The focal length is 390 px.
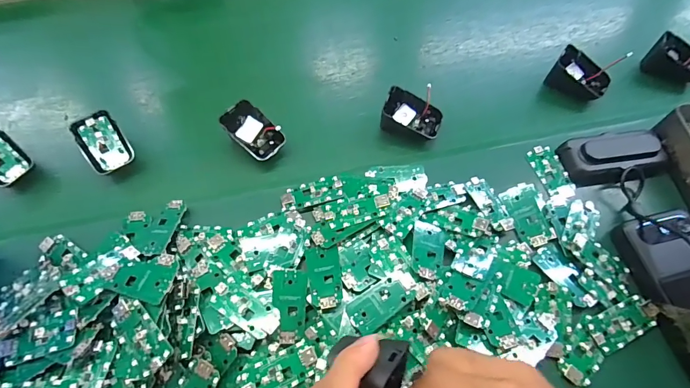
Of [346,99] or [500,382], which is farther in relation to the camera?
[346,99]

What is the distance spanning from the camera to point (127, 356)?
1.017 ft

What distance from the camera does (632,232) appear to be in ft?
1.21

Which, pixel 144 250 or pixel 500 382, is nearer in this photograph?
pixel 500 382

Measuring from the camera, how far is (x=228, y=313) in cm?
33.4

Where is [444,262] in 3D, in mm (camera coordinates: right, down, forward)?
(94, 65, 367)

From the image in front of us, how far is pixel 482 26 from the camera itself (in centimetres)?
55.0

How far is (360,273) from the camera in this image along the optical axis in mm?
357

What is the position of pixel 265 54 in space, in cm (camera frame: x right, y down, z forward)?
(-12.0, -21.2, 58.7)

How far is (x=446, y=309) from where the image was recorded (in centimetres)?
34.3

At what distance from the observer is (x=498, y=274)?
1.182ft

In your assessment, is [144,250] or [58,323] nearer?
[58,323]

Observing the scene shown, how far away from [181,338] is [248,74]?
0.38m

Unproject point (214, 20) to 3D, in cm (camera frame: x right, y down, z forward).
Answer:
(-20.5, -27.3, 61.1)

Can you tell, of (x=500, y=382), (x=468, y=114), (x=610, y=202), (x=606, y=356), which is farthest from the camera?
(x=468, y=114)

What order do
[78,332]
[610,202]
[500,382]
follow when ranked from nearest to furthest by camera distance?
[500,382] → [78,332] → [610,202]

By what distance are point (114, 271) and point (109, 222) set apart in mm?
83

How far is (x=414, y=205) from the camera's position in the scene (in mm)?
395

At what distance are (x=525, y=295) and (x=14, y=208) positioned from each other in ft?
1.78

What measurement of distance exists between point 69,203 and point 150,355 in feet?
0.74

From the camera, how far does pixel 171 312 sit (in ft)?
1.08

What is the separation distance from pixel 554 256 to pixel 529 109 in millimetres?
207

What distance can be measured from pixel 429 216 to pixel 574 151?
0.17m
